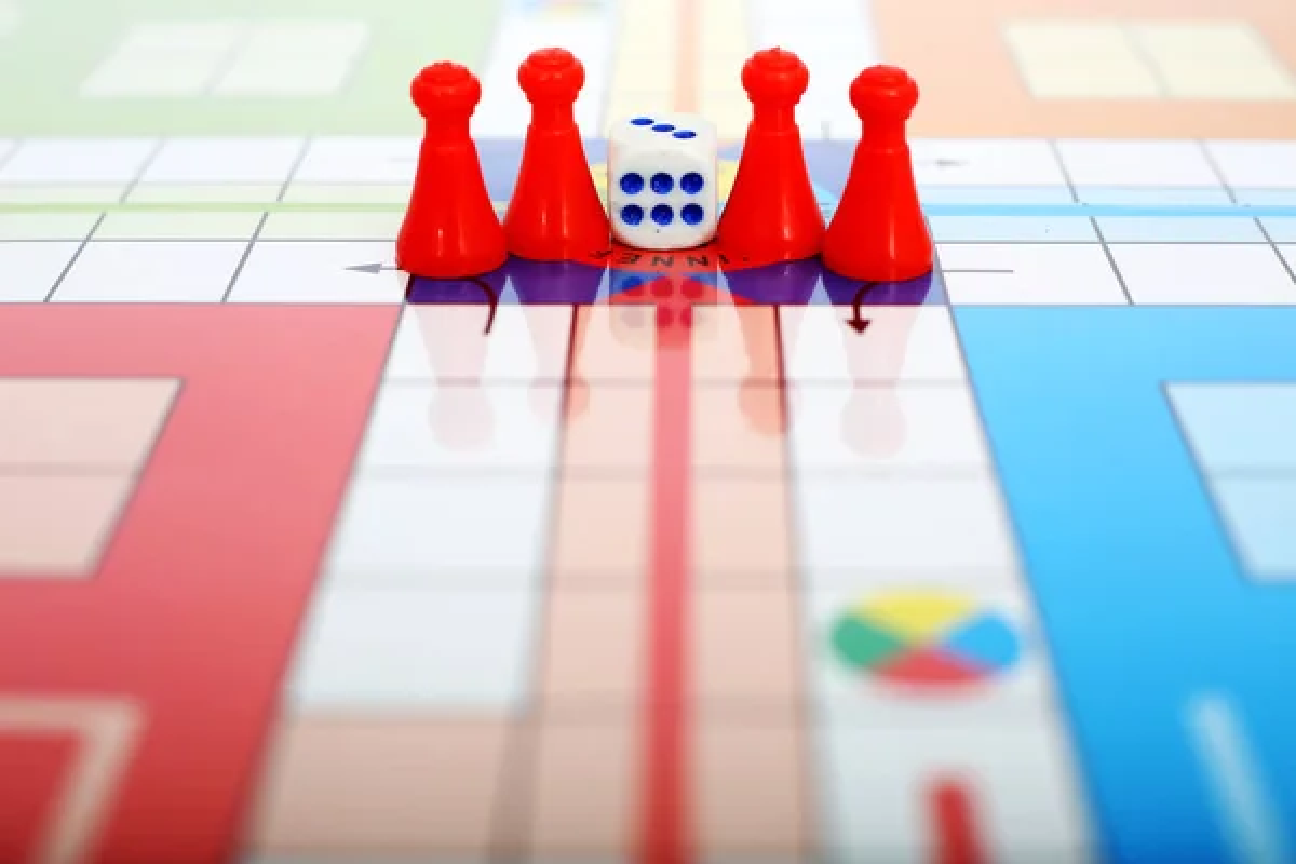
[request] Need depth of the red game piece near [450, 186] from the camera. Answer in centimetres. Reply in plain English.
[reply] The distance from the camera to the red game piece near [450, 186] is 27.8 centimetres.
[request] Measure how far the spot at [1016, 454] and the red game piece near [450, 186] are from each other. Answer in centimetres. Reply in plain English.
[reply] The segment joining the spot at [1016, 454] and the red game piece near [450, 186] has a length of 7.5 centimetres.
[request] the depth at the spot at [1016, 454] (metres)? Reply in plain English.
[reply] The spot at [1016, 454] sits 0.241 metres from the camera.
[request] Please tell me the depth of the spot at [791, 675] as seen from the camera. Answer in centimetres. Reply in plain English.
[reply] The spot at [791, 675] lies at roughly 21.2 centimetres from the camera.
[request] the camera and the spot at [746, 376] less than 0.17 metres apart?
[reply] No
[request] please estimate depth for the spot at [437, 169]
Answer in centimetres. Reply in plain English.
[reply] The distance between the lens and the spot at [437, 169] is 27.7 centimetres.
